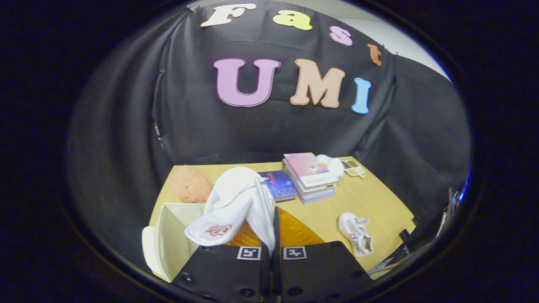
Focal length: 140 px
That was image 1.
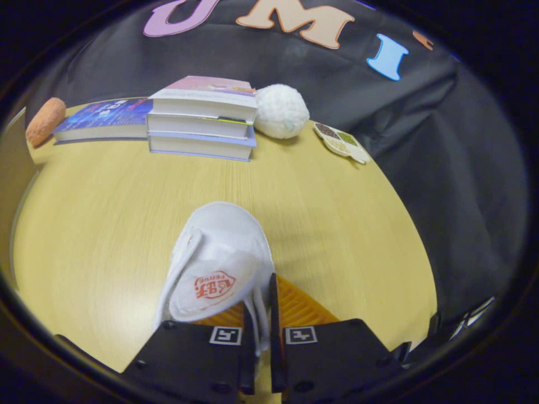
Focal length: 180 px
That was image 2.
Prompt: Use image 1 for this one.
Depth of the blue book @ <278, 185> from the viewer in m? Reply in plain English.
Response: Roughly 0.533 meters from the viewpoint.

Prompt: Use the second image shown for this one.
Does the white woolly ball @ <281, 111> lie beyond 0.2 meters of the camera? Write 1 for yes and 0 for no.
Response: 1

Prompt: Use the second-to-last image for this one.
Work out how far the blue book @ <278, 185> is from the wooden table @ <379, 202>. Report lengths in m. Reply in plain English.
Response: I'd say 0.532 meters.

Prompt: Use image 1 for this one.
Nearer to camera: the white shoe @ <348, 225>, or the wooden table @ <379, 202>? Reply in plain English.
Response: Going with the white shoe.

